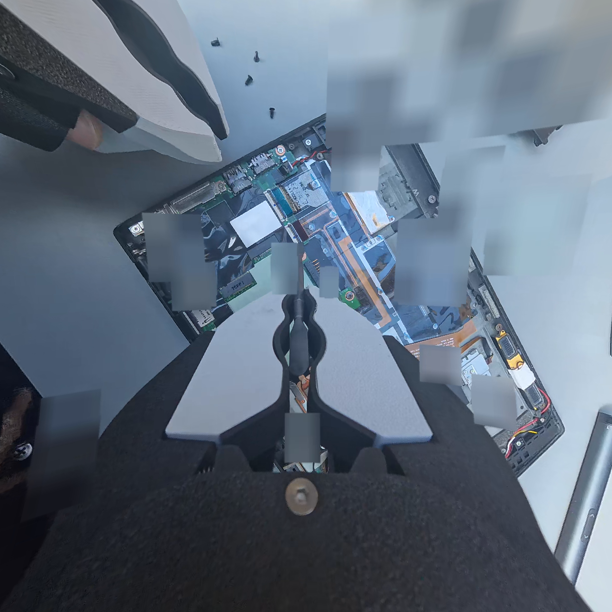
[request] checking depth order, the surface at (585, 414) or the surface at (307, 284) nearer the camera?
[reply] The surface at (307, 284)
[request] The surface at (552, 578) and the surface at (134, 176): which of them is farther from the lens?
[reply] The surface at (134, 176)
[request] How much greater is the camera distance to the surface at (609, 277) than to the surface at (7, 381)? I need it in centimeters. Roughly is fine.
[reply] Approximately 9 cm
